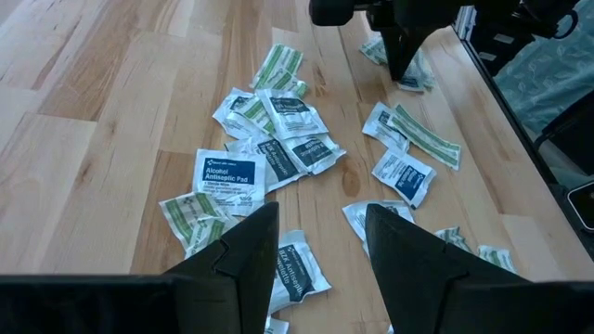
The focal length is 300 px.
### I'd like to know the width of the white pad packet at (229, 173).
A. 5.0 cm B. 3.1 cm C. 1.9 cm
A

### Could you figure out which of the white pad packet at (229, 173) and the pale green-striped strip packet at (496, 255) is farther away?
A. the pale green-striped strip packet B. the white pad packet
A

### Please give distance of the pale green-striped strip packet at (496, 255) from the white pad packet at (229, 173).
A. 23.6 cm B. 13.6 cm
A

